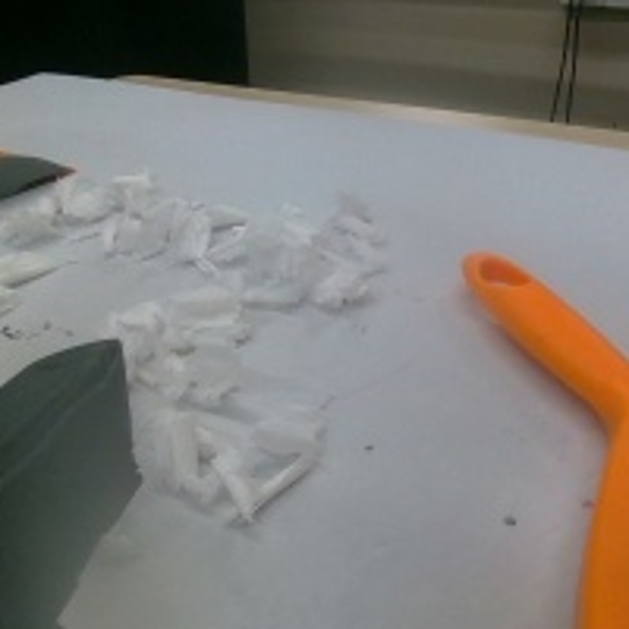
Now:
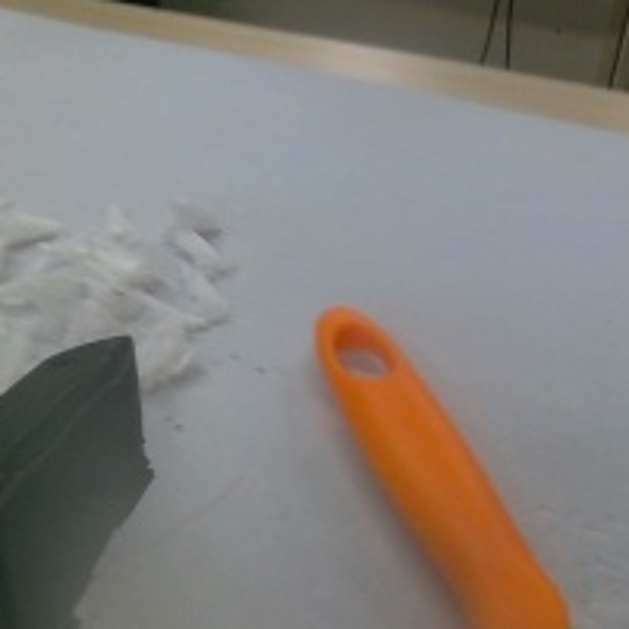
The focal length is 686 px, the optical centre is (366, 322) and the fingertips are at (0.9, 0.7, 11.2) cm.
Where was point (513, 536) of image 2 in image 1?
out of view
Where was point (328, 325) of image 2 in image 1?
[472, 261]
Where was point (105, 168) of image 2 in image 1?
[275, 180]
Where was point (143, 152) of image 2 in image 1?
[301, 170]
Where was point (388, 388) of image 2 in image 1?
[525, 292]
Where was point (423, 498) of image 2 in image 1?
[560, 357]
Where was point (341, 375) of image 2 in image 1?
[487, 287]
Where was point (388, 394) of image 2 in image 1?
[526, 296]
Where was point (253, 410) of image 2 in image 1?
[417, 320]
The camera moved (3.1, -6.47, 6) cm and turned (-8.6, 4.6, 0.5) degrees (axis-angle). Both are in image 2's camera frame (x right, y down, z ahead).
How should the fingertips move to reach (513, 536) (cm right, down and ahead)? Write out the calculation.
Match in image 1: out of view, so can't triangulate
Depth: about 16.2 cm
Right of the camera = (x - centre x) * depth / focal length = (513 - 366) * 16.2 / 686 = 3.5 cm
Down from the camera = (y - centre y) * depth / focal length = (536 - 322) * 16.2 / 686 = 5.1 cm
From the fingertips = (right, down, depth) - fingertips = (3.5, 5.1, 16.2) - (0.9, 0.7, 11.2) = (2.6, 4.4, 5.0) cm
If I closed now, would that point be between the fingertips? no
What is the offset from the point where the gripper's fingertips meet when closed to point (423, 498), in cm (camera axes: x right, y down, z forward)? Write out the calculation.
Match in image 1: (560, 357)
Lens distortion: small
With the camera's turn undone = (560, 357) rotated by (8.6, -4.6, -0.5) degrees = (502, 253)
Parallax in y = 253 - 498 = -245 px
Pixels from centre = 253 - 322 = -69 px
Depth = (focal length * move down - pixels from centre * move ahead) / parallax = (686 * (-6.47) - (-69) * 6) / (-245) = (-4438.42 - (-414)) / (-245) = -4024.42 / (-245) = 16.4 cm
Right of the camera = (x - centre x) * depth / focal length = (423 - 366) * 16.4 / 686 = 1.4 cm
Down from the camera = (y - centre y) * depth / focal length = (498 - 322) * 16.4 / 686 = 4.2 cm
From the fingertips = (right, down, depth) - fingertips = (1.4, 4.2, 16.4) - (0.9, 0.7, 11.2) = (0.5, 3.5, 5.2) cm
If I closed now, would that point be between the fingertips? no
